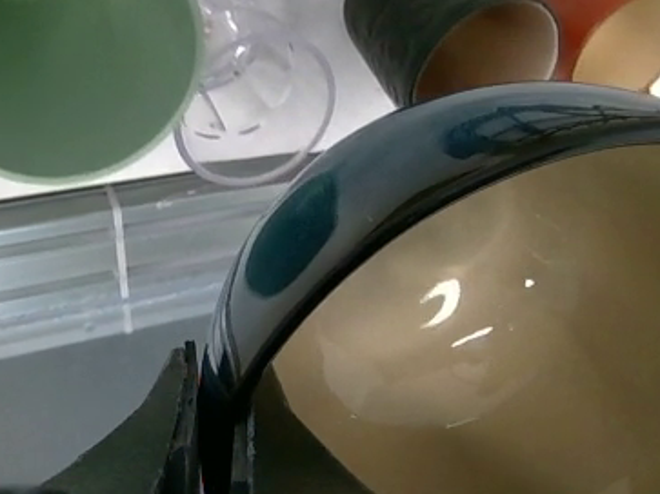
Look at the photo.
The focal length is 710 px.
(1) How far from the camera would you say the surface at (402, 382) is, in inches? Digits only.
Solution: 7.3
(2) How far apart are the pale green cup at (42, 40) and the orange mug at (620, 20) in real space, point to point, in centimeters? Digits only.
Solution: 25.7
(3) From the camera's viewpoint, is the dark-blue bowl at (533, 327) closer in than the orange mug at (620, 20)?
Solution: Yes
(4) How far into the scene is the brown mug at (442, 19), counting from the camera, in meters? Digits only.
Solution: 0.274
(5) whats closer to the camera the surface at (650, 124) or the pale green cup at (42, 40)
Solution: surface at (650, 124)
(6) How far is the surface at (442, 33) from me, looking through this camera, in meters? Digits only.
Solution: 0.272
